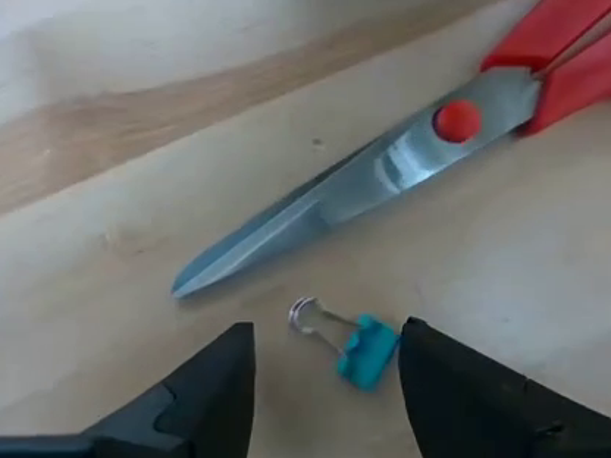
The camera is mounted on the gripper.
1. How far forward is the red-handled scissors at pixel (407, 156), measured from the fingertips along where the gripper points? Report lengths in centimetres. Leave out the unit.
2.3
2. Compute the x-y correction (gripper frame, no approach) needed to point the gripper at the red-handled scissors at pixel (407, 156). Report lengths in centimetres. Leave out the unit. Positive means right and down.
[1.9, -4.0]
